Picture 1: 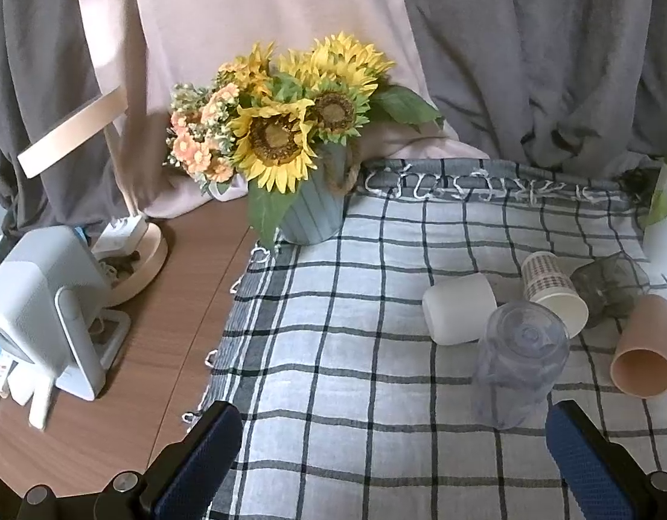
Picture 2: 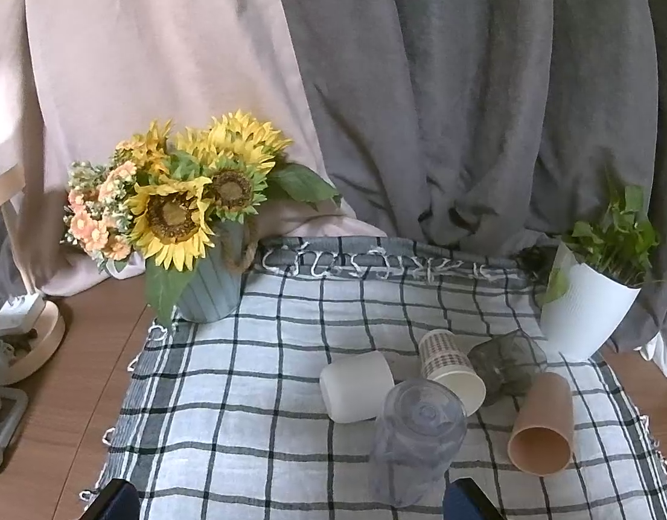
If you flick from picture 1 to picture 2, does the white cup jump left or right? left
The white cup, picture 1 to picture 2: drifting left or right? left
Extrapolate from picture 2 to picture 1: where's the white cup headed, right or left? right
